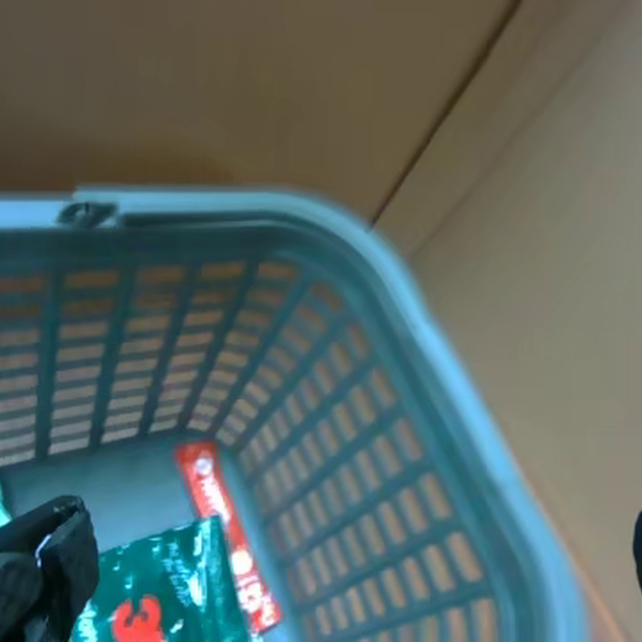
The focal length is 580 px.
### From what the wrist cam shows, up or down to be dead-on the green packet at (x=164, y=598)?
down

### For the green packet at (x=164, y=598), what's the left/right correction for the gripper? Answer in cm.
left 14.5

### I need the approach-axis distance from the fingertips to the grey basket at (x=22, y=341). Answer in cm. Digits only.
20.1

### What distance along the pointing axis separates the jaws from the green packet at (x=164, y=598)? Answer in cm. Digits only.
20.2

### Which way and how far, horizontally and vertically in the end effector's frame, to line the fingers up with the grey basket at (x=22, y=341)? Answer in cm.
left 18.9; down 7.3

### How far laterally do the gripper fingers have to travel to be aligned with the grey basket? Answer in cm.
left 18.9

